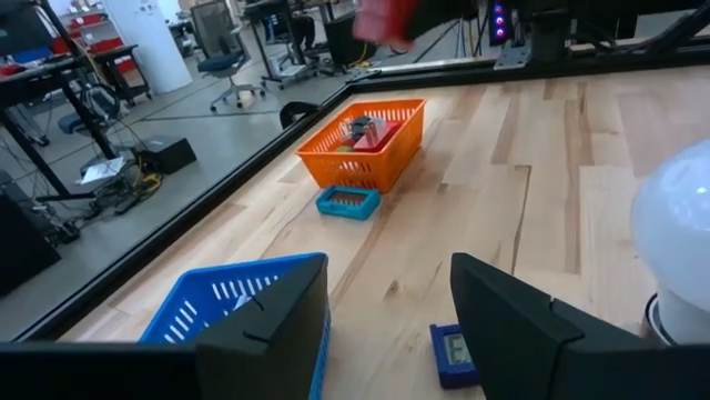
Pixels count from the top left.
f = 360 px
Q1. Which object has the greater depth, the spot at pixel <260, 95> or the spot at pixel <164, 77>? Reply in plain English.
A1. Checking the spot at pixel <260, 95> against the spot at pixel <164, 77>, the farther from the camera turns out to be the spot at pixel <164, 77>.

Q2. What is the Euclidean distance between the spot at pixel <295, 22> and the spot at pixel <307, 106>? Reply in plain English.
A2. Measured in 3D, the distance from the spot at pixel <295, 22> to the spot at pixel <307, 106> is 4.31 metres.

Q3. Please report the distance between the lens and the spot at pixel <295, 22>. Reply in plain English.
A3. Relative to the camera, the spot at pixel <295, 22> sits at a depth of 4.38 metres.

